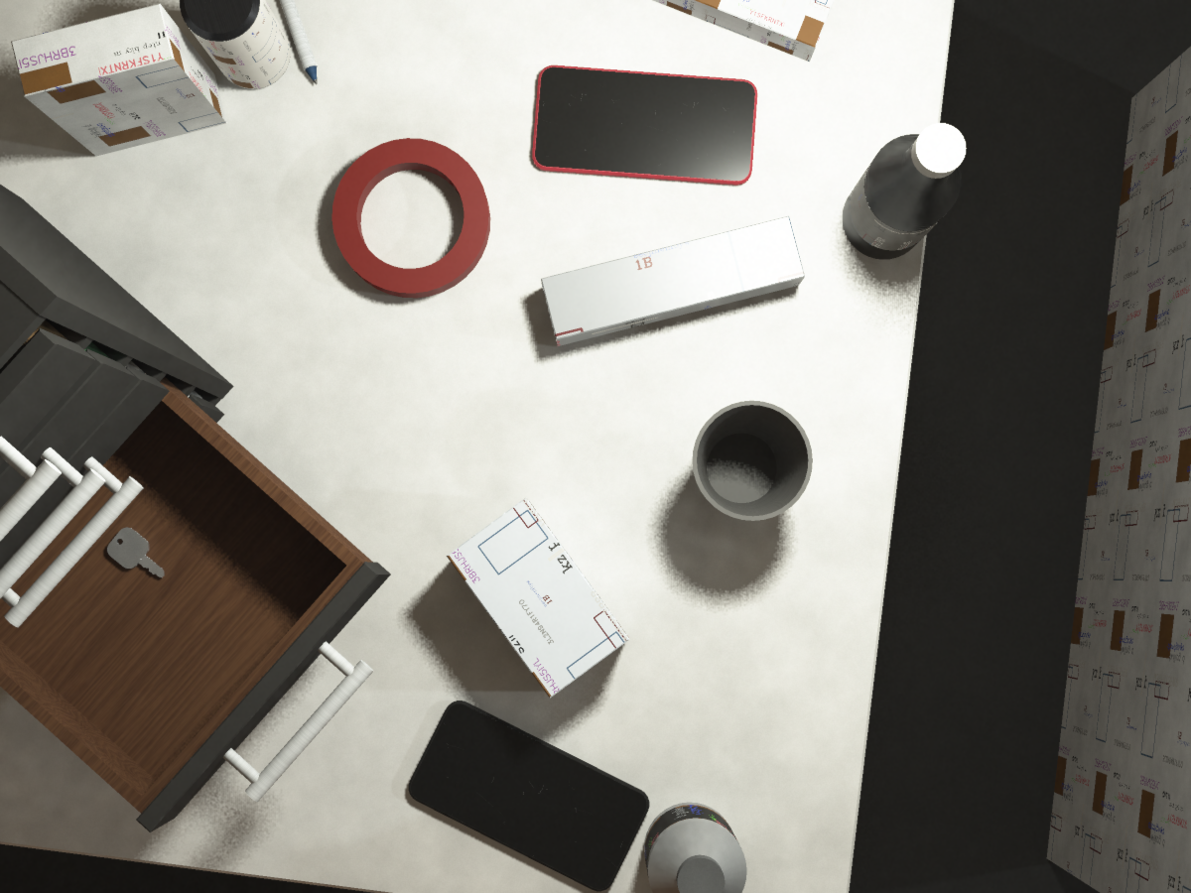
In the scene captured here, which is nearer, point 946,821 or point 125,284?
point 125,284

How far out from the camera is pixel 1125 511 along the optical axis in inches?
79.01

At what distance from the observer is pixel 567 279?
4.390 feet

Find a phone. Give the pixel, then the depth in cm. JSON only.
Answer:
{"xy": [644, 125], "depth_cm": 137.9}

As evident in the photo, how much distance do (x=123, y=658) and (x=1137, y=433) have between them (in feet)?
3.791

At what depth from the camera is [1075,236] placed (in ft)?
7.204

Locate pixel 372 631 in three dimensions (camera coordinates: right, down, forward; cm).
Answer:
(-15.8, 13.2, 136.4)

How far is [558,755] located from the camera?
1.350 metres

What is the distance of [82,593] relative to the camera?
126.3 cm

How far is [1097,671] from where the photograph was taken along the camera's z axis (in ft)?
6.691

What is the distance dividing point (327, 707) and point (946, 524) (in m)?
1.115

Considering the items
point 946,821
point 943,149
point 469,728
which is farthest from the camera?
point 946,821

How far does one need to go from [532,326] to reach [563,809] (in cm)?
34.3

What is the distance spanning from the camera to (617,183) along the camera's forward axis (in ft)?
4.544

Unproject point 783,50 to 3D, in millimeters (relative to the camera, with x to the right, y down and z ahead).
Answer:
(136, -286, 1386)

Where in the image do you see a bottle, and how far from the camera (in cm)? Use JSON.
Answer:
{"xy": [904, 191], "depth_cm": 121.3}

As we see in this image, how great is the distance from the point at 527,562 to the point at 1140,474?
35.73 inches

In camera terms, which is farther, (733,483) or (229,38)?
(733,483)

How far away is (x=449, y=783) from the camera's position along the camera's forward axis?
134.9 centimetres
